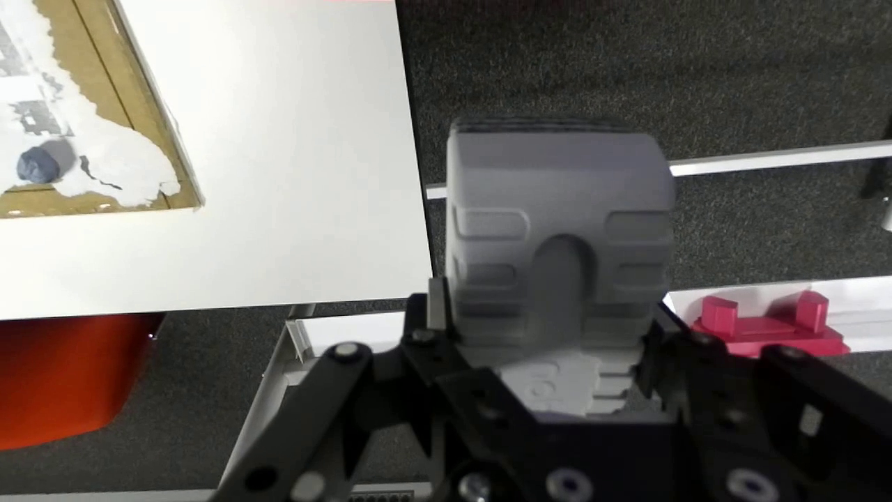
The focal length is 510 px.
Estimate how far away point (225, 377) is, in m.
1.759
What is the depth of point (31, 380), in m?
0.669
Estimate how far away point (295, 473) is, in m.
0.084
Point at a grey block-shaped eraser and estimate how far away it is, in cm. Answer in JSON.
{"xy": [38, 166], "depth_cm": 38.8}
